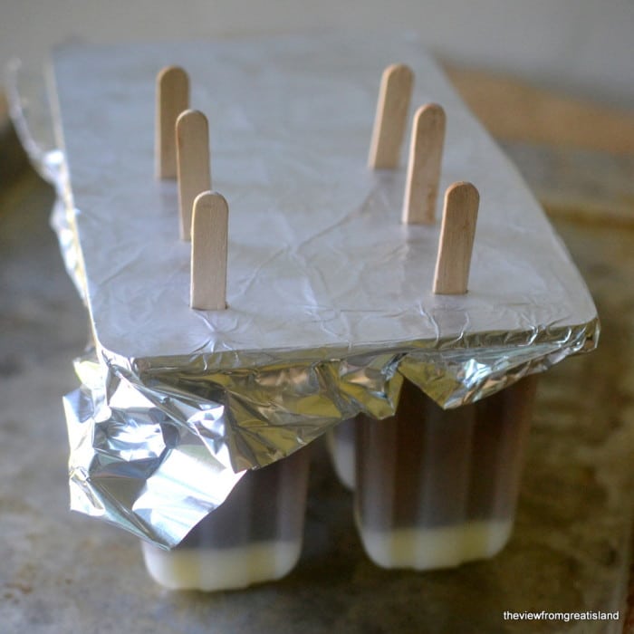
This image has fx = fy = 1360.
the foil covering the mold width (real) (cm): 13.6
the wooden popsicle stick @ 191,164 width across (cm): 1.0
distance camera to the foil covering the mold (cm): 40.4
